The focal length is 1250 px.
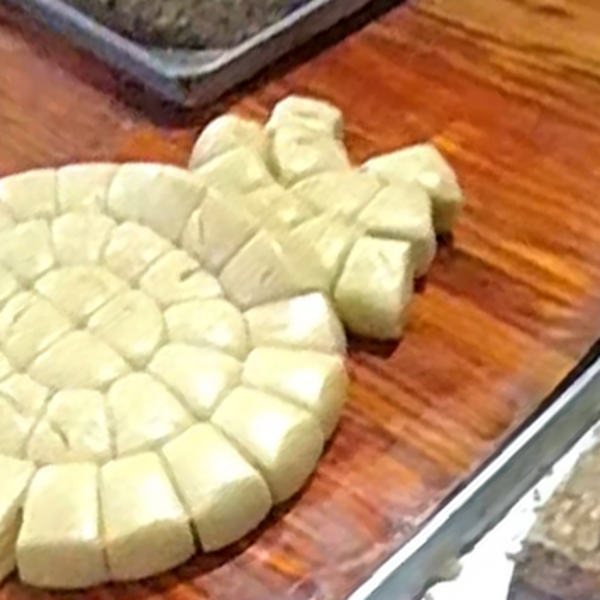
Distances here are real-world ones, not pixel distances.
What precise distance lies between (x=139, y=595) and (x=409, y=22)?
1.932 ft

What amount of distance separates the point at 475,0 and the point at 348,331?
42.2 centimetres

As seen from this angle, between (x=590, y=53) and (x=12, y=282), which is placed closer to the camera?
(x=12, y=282)

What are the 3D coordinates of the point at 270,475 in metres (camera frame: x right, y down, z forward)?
(-0.017, 0.100, 0.712)

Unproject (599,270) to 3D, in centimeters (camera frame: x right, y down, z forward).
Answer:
(20.8, -2.0, 88.9)

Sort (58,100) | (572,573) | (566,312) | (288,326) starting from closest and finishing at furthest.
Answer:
(572,573)
(288,326)
(566,312)
(58,100)

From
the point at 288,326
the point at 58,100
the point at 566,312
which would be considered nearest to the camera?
the point at 288,326

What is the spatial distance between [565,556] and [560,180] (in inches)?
13.62

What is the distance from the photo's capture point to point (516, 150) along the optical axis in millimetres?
975

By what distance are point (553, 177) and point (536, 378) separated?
19.9 cm

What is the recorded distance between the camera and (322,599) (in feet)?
2.28

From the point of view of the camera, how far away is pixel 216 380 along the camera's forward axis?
0.75m

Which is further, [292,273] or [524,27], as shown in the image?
[524,27]

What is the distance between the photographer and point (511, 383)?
81.7cm

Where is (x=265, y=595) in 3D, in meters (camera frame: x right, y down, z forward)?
(-0.019, 0.164, 0.692)

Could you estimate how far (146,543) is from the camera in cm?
68.2

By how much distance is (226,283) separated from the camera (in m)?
0.80

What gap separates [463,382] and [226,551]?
0.662ft

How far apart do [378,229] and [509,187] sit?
0.483 feet

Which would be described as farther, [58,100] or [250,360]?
[58,100]

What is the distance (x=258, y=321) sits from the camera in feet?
2.57

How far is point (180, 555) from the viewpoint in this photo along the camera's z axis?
0.69 meters

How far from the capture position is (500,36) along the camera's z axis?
3.527 feet
